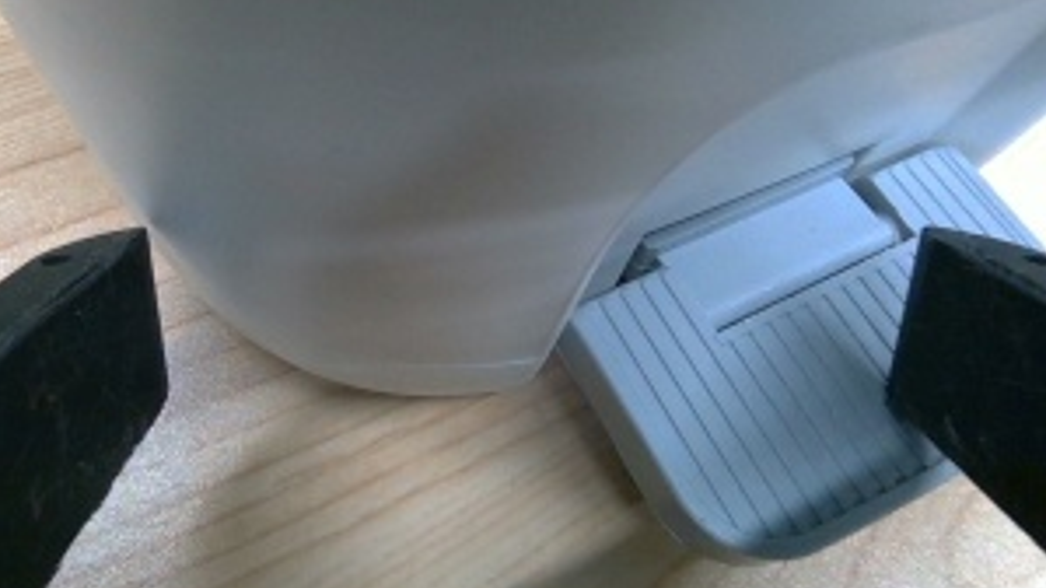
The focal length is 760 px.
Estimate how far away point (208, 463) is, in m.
0.109
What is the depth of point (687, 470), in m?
0.083
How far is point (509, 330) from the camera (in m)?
0.088
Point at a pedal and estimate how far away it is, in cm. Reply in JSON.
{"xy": [774, 372], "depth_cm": 8.8}
